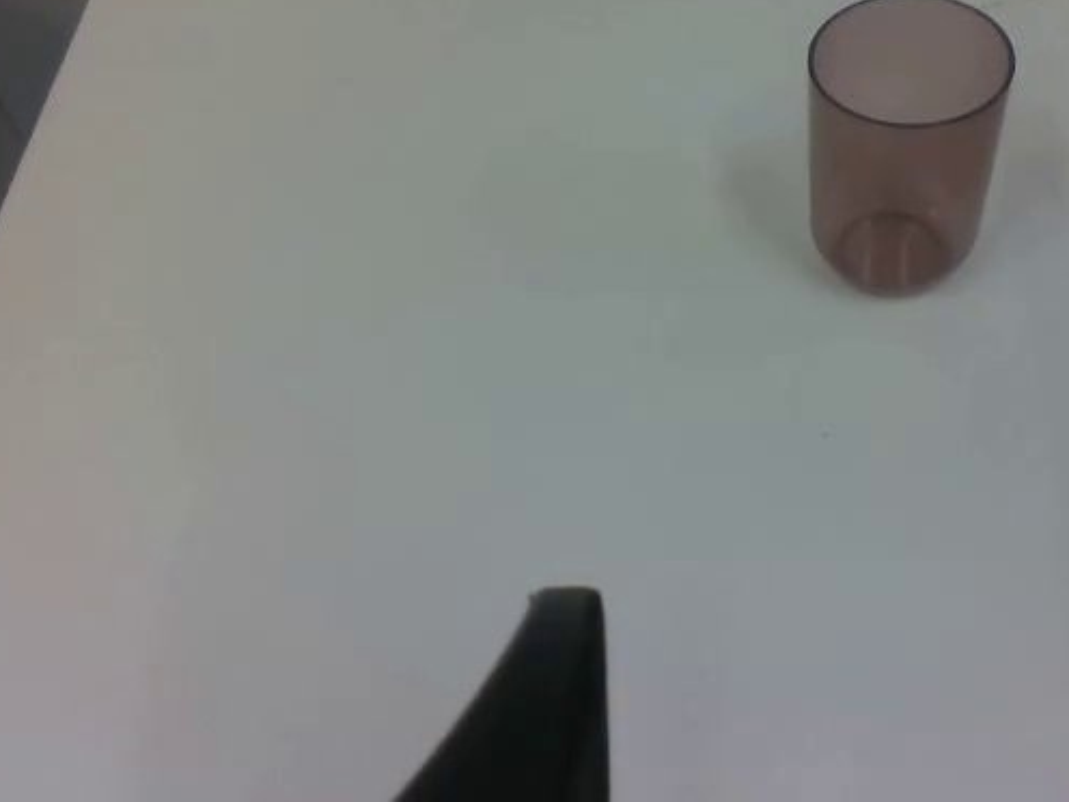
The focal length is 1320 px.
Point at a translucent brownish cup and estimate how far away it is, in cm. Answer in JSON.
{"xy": [914, 70], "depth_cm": 48.8}
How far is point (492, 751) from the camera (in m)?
0.114
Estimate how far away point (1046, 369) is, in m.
0.473
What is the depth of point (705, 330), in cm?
49.5
